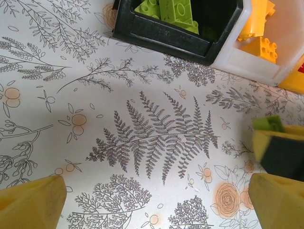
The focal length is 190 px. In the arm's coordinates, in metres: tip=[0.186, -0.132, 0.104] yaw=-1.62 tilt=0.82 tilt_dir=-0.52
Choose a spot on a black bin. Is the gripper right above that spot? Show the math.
Black bin: at (156, 36)
Going straight down, the gripper lands at: (113, 174)
Offset right in the image ≈ 0.030 m
Offset up in the image ≈ 0.135 m
Image right, in the arm's axes = (cos(yaw), sin(yaw)) = (cos(-1.62), sin(-1.62)) = (-0.049, -0.999)
Image up, in the arm's axes = (-sin(yaw), cos(yaw)) = (0.999, -0.049)
Move = offset right × image right + offset up × image up = 0.030 × (-0.049, -0.999) + 0.135 × (0.999, -0.049) = (0.133, -0.037) m
Goal = tip + move = (0.186, -0.132) + (0.133, -0.037) = (0.319, -0.169) m
Length of the move = √(0.133² + (-0.037)²) = 0.138 m
Lined up (within 0.02 m)? 0.138 ≥ 0.02, so no
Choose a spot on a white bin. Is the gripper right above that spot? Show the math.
White bin: at (247, 62)
Going straight down, the gripper lands at: (113, 174)
Offset right in the image ≈ 0.153 m
Offset up in the image ≈ 0.131 m
Image right, in the arm's axes = (cos(yaw), sin(yaw)) = (cos(-1.62), sin(-1.62)) = (-0.049, -0.999)
Image up, in the arm's axes = (-sin(yaw), cos(yaw)) = (0.999, -0.049)
Move = offset right × image right + offset up × image up = 0.153 × (-0.049, -0.999) + 0.131 × (0.999, -0.049) = (0.123, -0.159) m
Goal = tip + move = (0.186, -0.132) + (0.123, -0.159) = (0.309, -0.291) m
Length of the move = √(0.123² + (-0.159)²) = 0.201 m
Lined up (within 0.02 m)? 0.201 ≥ 0.02, so no
